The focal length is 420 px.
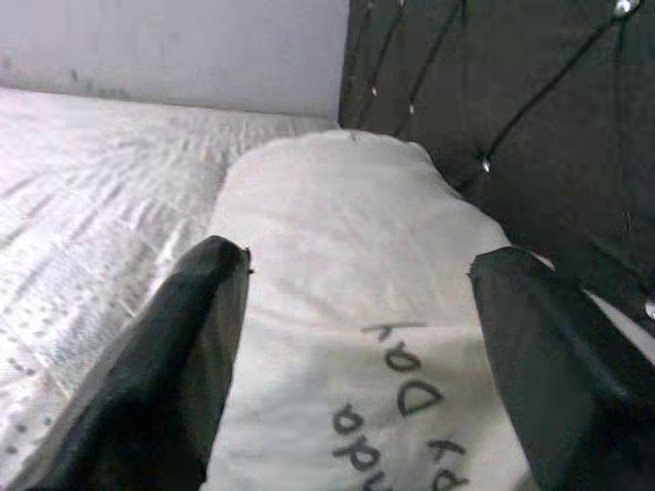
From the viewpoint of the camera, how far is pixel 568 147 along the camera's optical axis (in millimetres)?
343

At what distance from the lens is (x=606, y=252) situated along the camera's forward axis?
0.304m

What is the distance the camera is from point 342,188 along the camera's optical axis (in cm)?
38.1

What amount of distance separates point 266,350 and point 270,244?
0.105 metres

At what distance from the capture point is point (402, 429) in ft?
0.673

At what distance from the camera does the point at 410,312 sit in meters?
0.236

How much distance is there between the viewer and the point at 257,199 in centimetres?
39.6

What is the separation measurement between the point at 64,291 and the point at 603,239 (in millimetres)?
513

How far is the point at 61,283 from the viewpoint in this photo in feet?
1.520

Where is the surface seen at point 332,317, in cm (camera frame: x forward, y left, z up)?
(24.1, -0.3, -4.4)

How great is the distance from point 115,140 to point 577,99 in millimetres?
891

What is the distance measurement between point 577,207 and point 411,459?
24.4 cm

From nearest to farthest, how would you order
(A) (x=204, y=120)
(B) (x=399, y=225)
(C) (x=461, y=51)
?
1. (B) (x=399, y=225)
2. (C) (x=461, y=51)
3. (A) (x=204, y=120)

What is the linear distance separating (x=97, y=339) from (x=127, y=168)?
47.7 cm

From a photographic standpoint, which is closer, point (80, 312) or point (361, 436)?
point (361, 436)

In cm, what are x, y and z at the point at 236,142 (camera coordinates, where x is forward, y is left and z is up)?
(101.3, 21.9, 23.8)

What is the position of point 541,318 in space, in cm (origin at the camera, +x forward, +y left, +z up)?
(7.3, -3.8, -1.4)

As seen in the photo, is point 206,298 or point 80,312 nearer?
point 206,298

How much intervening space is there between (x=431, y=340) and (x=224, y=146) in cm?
85.8

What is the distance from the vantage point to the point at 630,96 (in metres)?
0.289

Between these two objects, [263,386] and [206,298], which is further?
[263,386]

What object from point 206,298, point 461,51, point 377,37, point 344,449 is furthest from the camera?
point 377,37

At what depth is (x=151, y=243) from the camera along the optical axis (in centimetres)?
56.8
